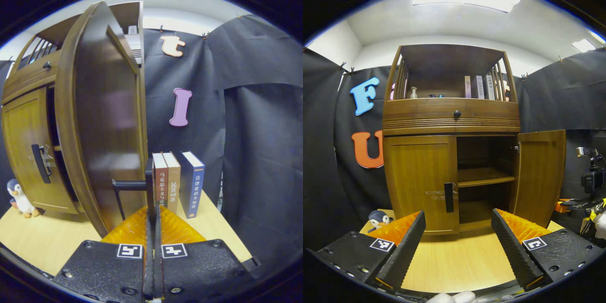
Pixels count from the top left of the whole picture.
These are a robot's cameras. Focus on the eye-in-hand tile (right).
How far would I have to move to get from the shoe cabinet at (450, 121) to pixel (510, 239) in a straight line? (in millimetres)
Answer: Roughly 443 mm.
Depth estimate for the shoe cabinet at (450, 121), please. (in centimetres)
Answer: The shoe cabinet at (450, 121) sits about 46.9 cm away.
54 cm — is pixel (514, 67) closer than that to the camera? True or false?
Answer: false
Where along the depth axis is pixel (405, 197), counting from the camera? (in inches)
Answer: The camera is 18.1 in from pixel (405, 197).
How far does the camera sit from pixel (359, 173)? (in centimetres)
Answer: It's roughly 79.6 cm from the lens.
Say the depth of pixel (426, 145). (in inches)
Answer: Approximately 18.2 in.
